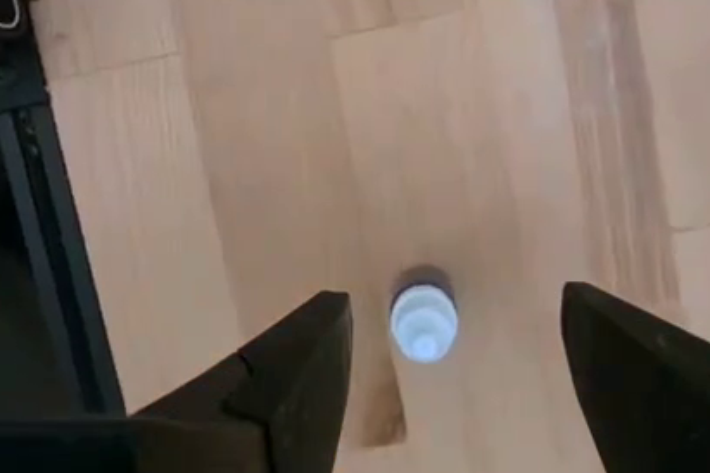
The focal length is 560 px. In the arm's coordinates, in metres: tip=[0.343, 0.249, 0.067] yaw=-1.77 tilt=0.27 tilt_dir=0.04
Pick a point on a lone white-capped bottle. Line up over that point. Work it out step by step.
Lone white-capped bottle: pixel (424, 323)
Spot straight below the gripper: (453, 247)
Offset right in the image ≈ -0.008 m
Offset up in the image ≈ -0.015 m
Image right, in the arm's axes = (cos(yaw), sin(yaw)) = (cos(-1.77), sin(-1.77)) = (-0.198, -0.980)
Image up, in the arm's axes = (-sin(yaw), cos(yaw)) = (0.980, -0.198)
Move = offset right × image right + offset up × image up = -0.008 × (-0.198, -0.980) + (-0.015) × (0.980, -0.198) = (-0.013, 0.011) m
New position = tip + move = (0.343, 0.249) + (-0.013, 0.011) = (0.330, 0.260) m
Distance to move = √((-0.013)² + 0.011²) = 0.017 m
Lined up before moving (within 0.02 m)? 0.017 < 0.02, so yes
